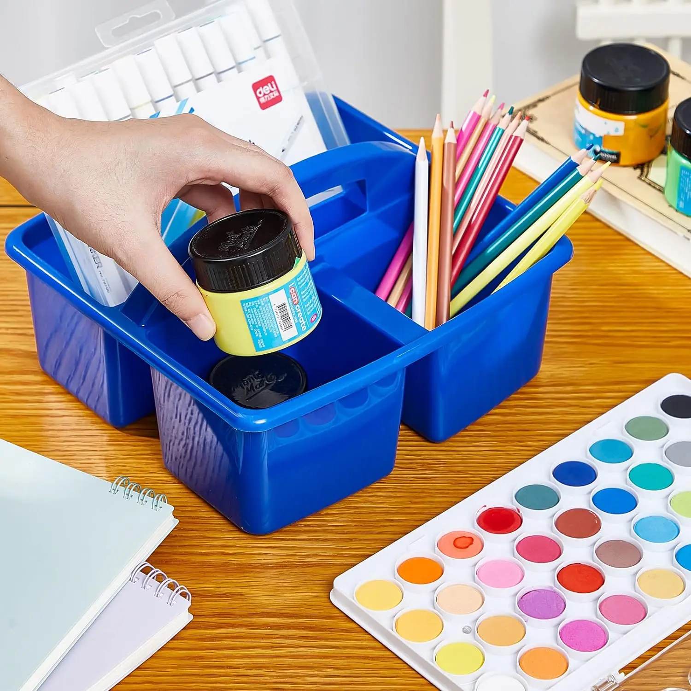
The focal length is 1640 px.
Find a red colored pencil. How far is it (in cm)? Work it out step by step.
Pixel: (487, 200)
Endpoints: (451, 284), (526, 119)
Span in pixels = sqrt((526 - 451)^2 + (284 - 119)^2) = 181 px
Actual span ≈ 10.4 cm
Depth = focal length * actual span / span in pixels = 1640 * 10.4 / 181 = 94.2 cm
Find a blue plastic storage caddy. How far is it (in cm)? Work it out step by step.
Pixel: (334, 359)
Endpoints: (56, 379), (545, 317)
Span in pixels = sqrt((545 - 56)^2 + (379 - 317)^2) = 493 px
Actual span ≈ 26.8 cm
Depth = focal length * actual span / span in pixels = 1640 * 26.8 / 493 = 89.2 cm
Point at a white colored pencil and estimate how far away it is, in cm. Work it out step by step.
Pixel: (419, 235)
Endpoints: (418, 323), (422, 138)
Span in pixels = sqrt((422 - 418)^2 + (323 - 138)^2) = 185 px
Actual span ≈ 10.4 cm
Depth = focal length * actual span / span in pixels = 1640 * 10.4 / 185 = 92.2 cm
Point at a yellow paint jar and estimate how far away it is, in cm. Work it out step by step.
Pixel: (255, 282)
Endpoints: (231, 215), (278, 349)
Span in pixels = sqrt((278 - 231)^2 + (349 - 215)^2) = 142 px
Actual span ≈ 7.0 cm
Depth = focal length * actual span / span in pixels = 1640 * 7.0 / 142 = 80.8 cm
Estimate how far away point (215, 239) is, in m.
0.824
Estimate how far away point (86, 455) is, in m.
0.918
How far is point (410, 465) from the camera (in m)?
0.912
